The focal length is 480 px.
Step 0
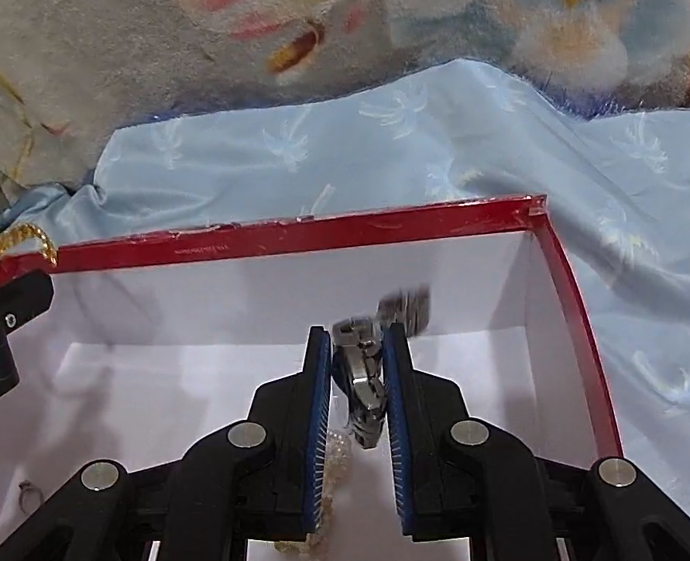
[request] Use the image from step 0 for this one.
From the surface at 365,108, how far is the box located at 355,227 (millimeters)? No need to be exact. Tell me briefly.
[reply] 137 mm
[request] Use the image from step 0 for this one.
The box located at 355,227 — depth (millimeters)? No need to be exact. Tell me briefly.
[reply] Approximately 212 mm.
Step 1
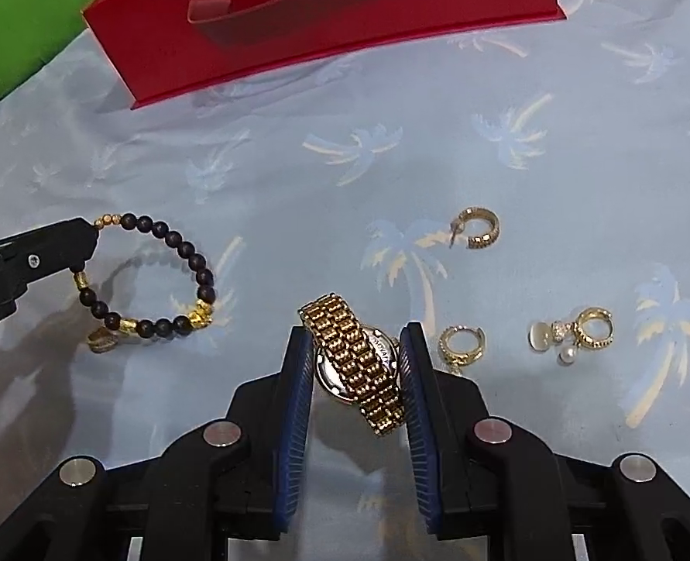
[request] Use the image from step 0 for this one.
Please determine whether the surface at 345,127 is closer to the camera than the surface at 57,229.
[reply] Yes.
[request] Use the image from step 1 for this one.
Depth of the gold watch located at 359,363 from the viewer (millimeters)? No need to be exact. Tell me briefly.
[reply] Maybe 128 mm.
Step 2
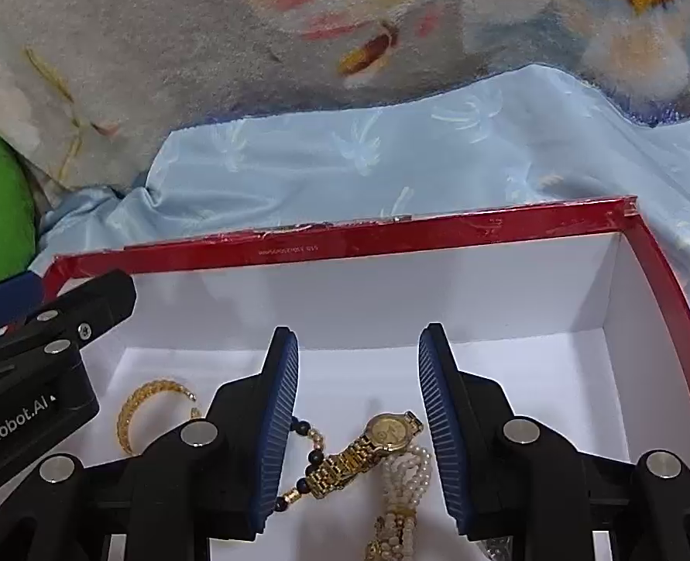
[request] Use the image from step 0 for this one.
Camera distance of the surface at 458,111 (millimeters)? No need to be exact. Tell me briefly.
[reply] 272 mm from the camera.
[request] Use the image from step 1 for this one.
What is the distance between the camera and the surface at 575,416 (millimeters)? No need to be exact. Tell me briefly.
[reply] Maybe 133 mm.
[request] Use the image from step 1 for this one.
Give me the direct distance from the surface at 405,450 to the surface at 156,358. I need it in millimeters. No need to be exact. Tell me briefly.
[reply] 111 mm or so.
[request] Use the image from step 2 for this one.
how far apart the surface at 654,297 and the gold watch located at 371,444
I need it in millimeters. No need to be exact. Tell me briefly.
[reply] Best guess: 145 mm.
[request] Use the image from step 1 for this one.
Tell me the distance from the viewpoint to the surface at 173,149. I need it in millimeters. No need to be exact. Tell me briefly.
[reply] It's 280 mm away.
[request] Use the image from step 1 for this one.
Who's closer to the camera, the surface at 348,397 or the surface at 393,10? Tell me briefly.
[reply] The surface at 348,397 is nearer the lens.
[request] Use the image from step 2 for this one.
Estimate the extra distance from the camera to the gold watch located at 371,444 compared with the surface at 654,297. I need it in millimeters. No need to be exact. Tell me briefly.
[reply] 61 mm farther.
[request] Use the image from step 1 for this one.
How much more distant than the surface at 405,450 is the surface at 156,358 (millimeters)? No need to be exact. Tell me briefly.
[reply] by 49 mm
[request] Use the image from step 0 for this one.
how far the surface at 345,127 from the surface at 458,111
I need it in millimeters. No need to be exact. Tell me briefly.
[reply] 81 mm or so.
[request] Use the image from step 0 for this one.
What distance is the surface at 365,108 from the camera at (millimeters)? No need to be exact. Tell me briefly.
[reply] Roughly 313 mm.
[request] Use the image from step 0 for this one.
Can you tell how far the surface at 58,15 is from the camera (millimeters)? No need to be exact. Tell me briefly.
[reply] Somewhere near 286 mm.
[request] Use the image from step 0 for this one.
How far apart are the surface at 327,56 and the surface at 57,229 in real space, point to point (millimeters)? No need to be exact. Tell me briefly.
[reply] Around 289 mm.
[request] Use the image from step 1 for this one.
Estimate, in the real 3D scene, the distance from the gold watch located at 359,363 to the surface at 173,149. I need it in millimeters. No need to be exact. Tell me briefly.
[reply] ~214 mm
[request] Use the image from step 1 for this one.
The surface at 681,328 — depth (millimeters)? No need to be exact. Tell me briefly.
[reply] 134 mm or so.
